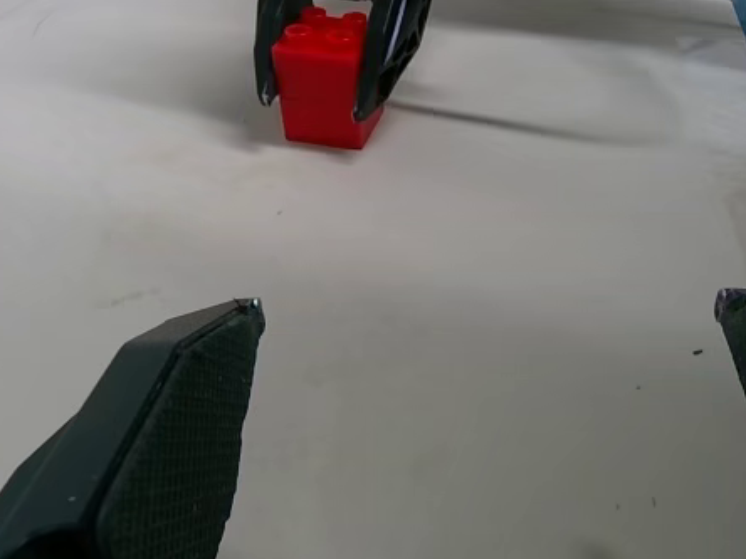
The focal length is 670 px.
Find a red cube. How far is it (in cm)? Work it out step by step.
Location: (321, 83)
Edge pixels: (314, 8), (336, 149)
Apparent size = √((336 - 314)² + (149 - 8)²) = 143 px
Physical size ≈ 5.2 cm
Distance from the camera = focal length · physical size / apparent size = 670 · 5.2 / 143 = 24.4 cm
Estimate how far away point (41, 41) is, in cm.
34.8
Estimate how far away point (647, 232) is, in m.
0.225
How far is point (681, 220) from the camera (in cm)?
22.9
